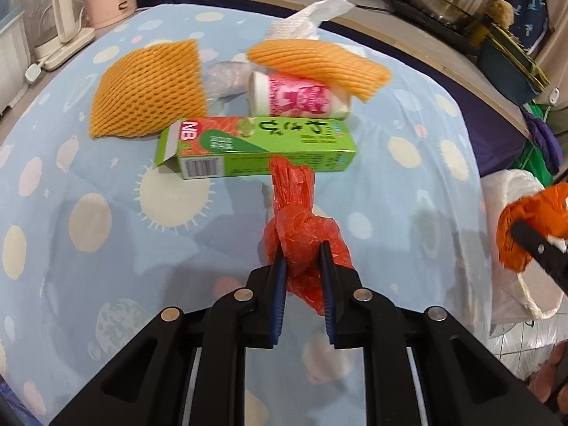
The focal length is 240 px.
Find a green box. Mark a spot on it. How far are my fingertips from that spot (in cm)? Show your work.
Where the fingertips would meet: pixel (302, 248), depth ≈ 13.1 cm
Green box: pixel (208, 146), depth ≈ 17.1 cm
Forward = object depth - fingertip depth = 17.1 - 13.1 = 4.0 cm
Right of the fingertips ≈ -7.0 cm
Down from the fingertips ≈ -6.3 cm
Distance = √(forward² + right² + down²) = √(4.0² + (-7.0)² + (-6.3)²) = 10.2 cm
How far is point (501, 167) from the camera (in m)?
0.61
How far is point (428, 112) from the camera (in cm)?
31.7
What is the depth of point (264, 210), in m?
0.19
